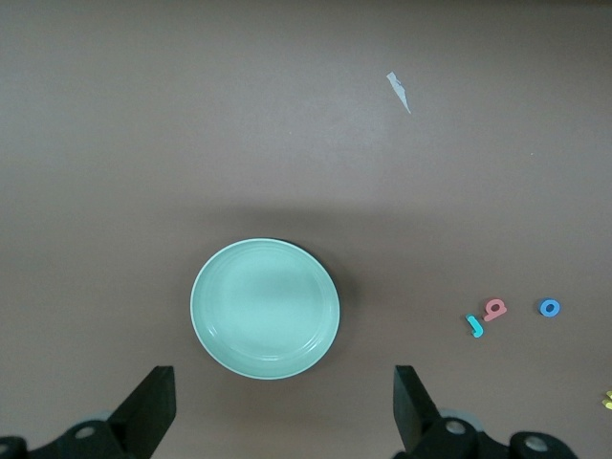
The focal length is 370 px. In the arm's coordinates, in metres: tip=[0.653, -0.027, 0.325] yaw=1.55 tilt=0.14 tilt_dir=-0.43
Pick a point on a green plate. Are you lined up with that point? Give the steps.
Green plate: at (265, 308)
Spot straight below the gripper: (314, 226)
Gap right in the image ~ -0.071 m
Gap up in the image ~ -0.111 m
Image right, in the arm's axes = (cos(yaw), sin(yaw)) = (cos(1.55), sin(1.55)) = (0.021, 1.000)
Image up, in the arm's axes = (-sin(yaw), cos(yaw)) = (-1.000, 0.021)
Move = gap right * image right + gap up * image up = -0.071 * (0.021, 1.000) + (-0.111) * (-1.000, 0.021) = (0.110, -0.073) m
Target = tip + move = (0.653, -0.027) + (0.110, -0.073) = (0.763, -0.100) m
Length of the move = sqrt(0.110**2 + (-0.073)**2) = 0.132 m
Lined up (within 0.02 m)? 0.132 >= 0.02, so no
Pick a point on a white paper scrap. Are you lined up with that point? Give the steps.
White paper scrap: at (399, 90)
Spot straight below the gripper: (314, 226)
Gap right in the image ~ 0.108 m
Gap up in the image ~ 0.168 m
Image right, in the arm's axes = (cos(yaw), sin(yaw)) = (cos(1.55), sin(1.55)) = (0.021, 1.000)
Image up, in the arm's axes = (-sin(yaw), cos(yaw)) = (-1.000, 0.021)
Move = gap right * image right + gap up * image up = 0.108 * (0.021, 1.000) + 0.168 * (-1.000, 0.021) = (-0.166, 0.112) m
Target = tip + move = (0.653, -0.027) + (-0.166, 0.112) = (0.487, 0.085) m
Length of the move = sqrt((-0.166)**2 + 0.112**2) = 0.200 m
Lined up (within 0.02 m)? 0.200 >= 0.02, so no
